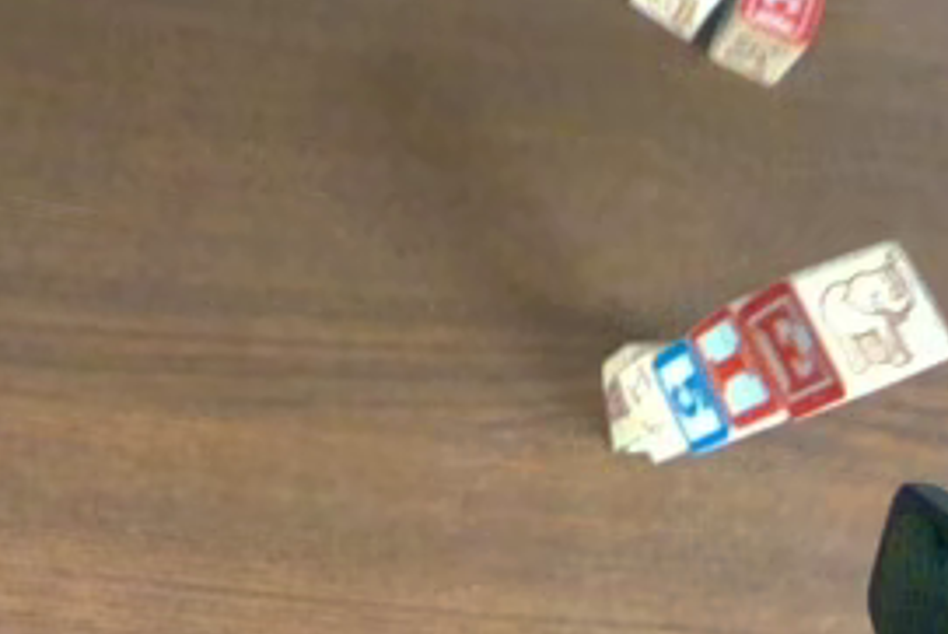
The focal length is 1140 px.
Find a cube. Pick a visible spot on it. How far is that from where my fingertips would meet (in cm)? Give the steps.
Where the fingertips would meet: pixel (315, 555), depth ~ 9.5 cm
Cube: pixel (760, 43), depth ~ 44.9 cm
Ahead = object depth - fingertip depth = 44.9 - 9.5 = 35.4 cm
Right of the fingertips ~ 17.3 cm
Down from the fingertips ~ -7.7 cm
Total distance = sqrt(ahead**2 + right**2 + down**2) = sqrt(35.4**2 + 17.3**2 + (-7.7)**2) = 40.1 cm
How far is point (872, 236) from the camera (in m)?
0.440
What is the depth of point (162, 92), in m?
0.439
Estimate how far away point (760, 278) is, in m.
0.427
